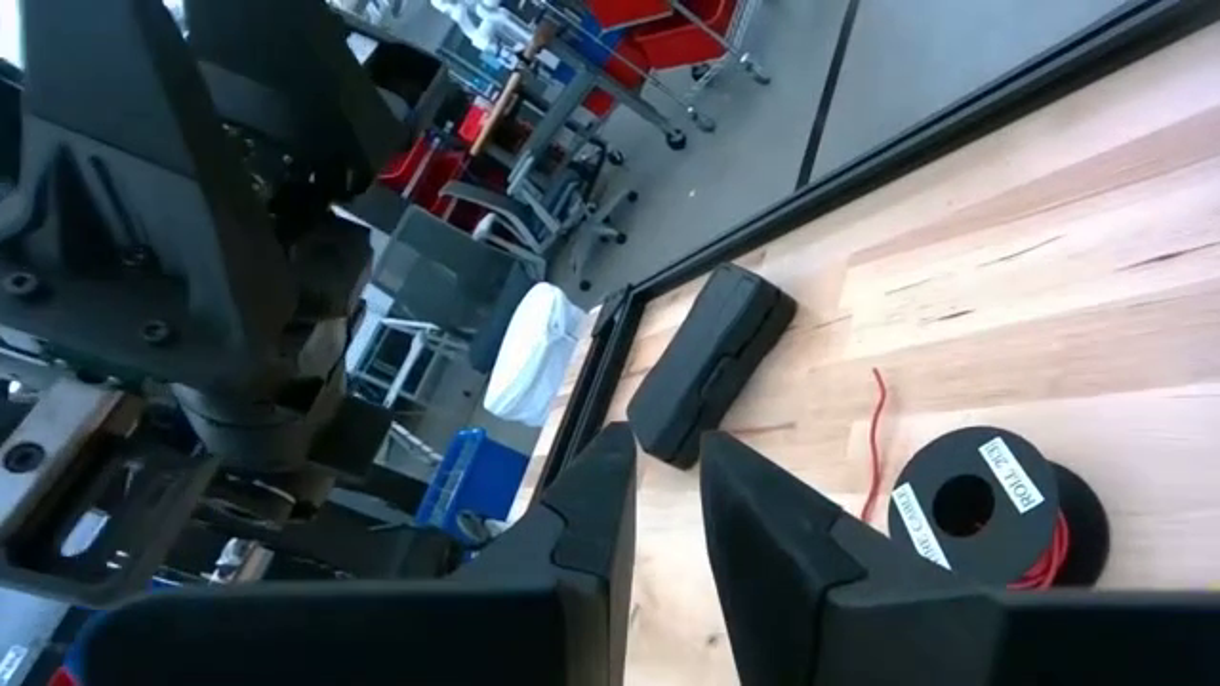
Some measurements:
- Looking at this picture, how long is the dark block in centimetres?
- About 16 cm.
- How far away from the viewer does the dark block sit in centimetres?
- About 46 cm.
